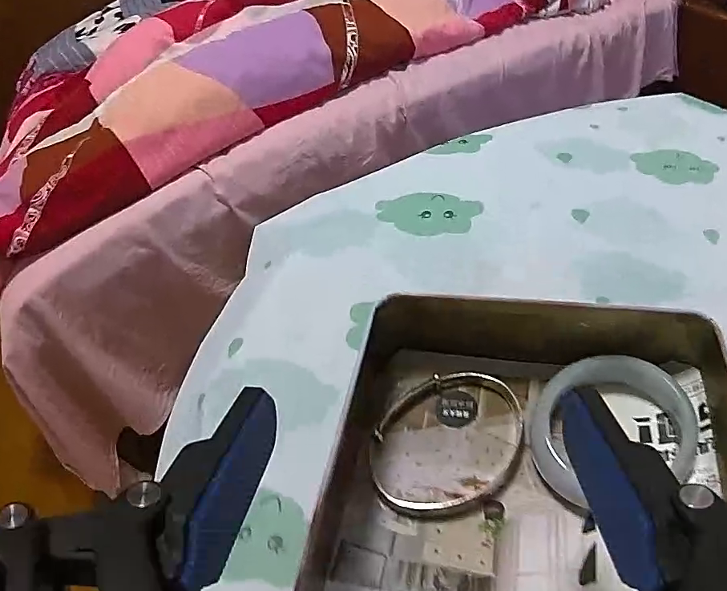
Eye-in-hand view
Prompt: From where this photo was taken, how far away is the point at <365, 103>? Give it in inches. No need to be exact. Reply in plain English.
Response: Roughly 31 inches from the viewpoint.

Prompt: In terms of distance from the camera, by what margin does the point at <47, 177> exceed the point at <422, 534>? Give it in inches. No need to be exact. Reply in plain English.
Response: About 18 inches.

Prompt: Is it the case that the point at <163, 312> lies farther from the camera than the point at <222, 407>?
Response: yep

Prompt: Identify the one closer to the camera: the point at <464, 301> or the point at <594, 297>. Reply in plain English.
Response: Closer: the point at <464, 301>

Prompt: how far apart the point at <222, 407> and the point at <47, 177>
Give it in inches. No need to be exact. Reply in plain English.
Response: Roughly 25 inches.

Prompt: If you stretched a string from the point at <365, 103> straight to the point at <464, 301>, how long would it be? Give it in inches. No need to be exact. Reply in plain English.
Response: They're about 27 inches apart.

